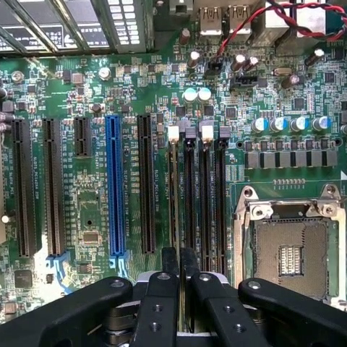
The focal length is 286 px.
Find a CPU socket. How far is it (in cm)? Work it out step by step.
Pixel: (290, 254)
Endpoints: (232, 250), (346, 247)
Span in pixels = sqrt((346 - 232)^2 + (250 - 247)^2) = 114 px
Actual span: about 7.9 cm
Depth = focal length * actual span / span in pixels = 286 * 7.9 / 114 = 19.8 cm
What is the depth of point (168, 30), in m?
0.188
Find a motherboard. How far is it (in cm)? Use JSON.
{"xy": [92, 100], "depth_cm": 19.1}
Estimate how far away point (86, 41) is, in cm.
17.4
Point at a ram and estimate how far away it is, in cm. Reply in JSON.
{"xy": [174, 196], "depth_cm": 18.8}
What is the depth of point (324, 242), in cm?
19.2
